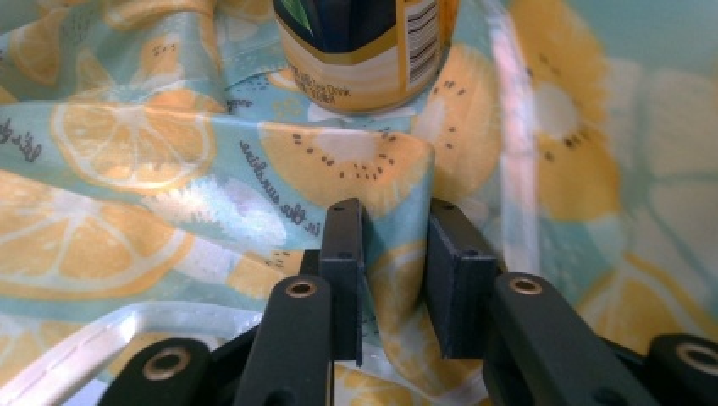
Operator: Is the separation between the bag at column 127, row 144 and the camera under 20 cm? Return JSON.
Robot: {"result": true}
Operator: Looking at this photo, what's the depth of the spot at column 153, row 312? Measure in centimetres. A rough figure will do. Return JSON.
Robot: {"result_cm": 9}
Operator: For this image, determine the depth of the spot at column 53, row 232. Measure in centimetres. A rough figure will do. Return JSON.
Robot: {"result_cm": 11}
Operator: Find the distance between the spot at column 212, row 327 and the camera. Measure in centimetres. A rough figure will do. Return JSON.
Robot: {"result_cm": 9}
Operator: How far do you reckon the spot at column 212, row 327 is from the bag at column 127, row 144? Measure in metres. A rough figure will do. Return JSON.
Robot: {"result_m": 0.08}
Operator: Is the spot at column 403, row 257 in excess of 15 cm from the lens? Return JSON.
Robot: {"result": false}
